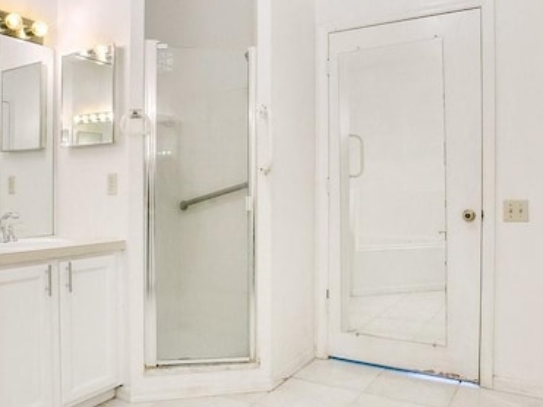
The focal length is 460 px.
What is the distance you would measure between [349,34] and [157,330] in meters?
2.12

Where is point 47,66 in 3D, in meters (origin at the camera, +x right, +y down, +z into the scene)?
(-1.26, -0.77, 2.51)

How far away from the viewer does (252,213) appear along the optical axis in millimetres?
2592

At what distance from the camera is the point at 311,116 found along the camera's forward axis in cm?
300

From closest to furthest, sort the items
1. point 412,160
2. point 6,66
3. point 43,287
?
point 43,287, point 6,66, point 412,160

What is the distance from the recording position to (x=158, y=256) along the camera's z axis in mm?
2485

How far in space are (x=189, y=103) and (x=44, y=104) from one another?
809 millimetres

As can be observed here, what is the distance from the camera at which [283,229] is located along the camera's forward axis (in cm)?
267

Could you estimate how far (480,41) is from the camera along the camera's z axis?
263cm

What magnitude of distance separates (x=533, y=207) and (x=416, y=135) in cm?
71

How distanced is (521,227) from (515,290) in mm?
333

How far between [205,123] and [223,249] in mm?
753

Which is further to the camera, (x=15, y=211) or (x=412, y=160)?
(x=412, y=160)

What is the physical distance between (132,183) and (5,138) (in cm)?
72

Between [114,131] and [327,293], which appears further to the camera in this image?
[327,293]

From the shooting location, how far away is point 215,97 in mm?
2681

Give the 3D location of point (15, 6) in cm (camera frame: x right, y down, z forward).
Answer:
(-137, -105, 237)

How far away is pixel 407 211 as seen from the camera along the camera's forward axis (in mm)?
2834

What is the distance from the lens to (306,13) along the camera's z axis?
116 inches

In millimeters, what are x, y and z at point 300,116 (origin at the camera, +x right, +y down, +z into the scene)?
(170, -531, 2859)

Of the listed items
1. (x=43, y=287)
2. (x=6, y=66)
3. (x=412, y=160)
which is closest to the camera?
(x=43, y=287)

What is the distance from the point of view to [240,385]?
2453mm

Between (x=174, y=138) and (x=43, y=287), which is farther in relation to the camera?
(x=174, y=138)
